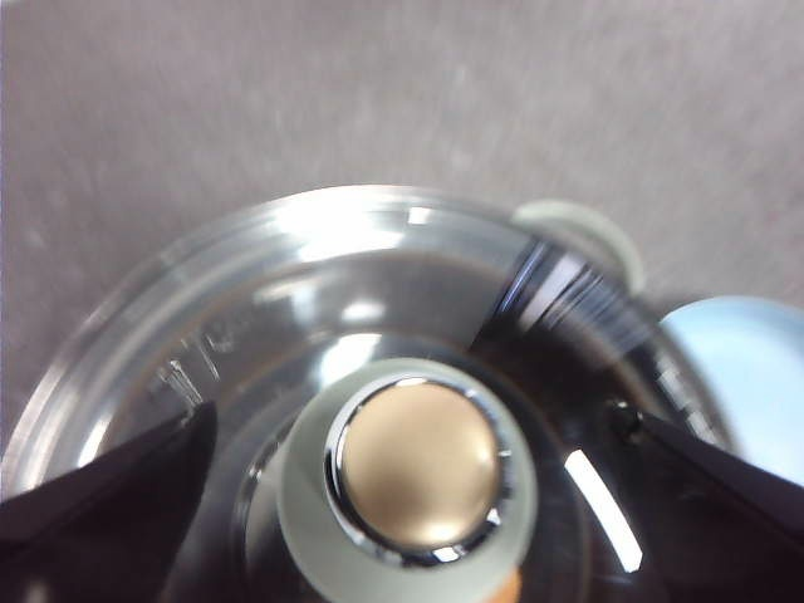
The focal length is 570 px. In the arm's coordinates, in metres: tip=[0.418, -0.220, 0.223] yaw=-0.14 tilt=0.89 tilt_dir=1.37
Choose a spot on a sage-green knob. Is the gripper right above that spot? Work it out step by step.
Sage-green knob: pixel (408, 471)
Where the gripper would land: (407, 433)
Gap right in the picture ≈ 0.001 m
Gap up in the picture ≈ -0.009 m
Picture right, in the arm's axes = (cos(yaw), sin(yaw)) = (cos(-0.14), sin(-0.14)) = (0.990, -0.140)
Picture up, in the arm's axes = (-sin(yaw), cos(yaw)) = (0.140, 0.990)
Move = gap right × picture right + gap up × picture up = 0.001 × (0.990, -0.140) + (-0.009) × (0.140, 0.990) = (0.000, -0.009) m
Target = tip + move = (0.418, -0.220) + (0.000, -0.009) = (0.418, -0.229) m
Length of the move = √(0.000² + (-0.009)²) = 0.009 m
Lined up (within 0.02 m)? 0.009 < 0.02, so yes
